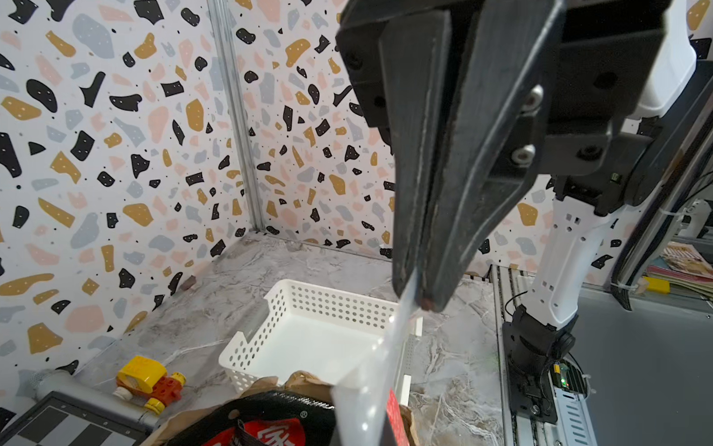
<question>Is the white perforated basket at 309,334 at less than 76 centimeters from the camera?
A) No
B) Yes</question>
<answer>B)</answer>
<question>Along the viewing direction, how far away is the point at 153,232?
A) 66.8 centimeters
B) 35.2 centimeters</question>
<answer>A)</answer>
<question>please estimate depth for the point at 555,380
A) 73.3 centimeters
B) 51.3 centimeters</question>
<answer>B)</answer>
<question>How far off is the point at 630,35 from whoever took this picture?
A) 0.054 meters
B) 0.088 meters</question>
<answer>B)</answer>
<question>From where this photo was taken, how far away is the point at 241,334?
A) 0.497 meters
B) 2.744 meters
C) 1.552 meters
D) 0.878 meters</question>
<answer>A)</answer>
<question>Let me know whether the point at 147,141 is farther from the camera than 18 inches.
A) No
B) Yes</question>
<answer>B)</answer>
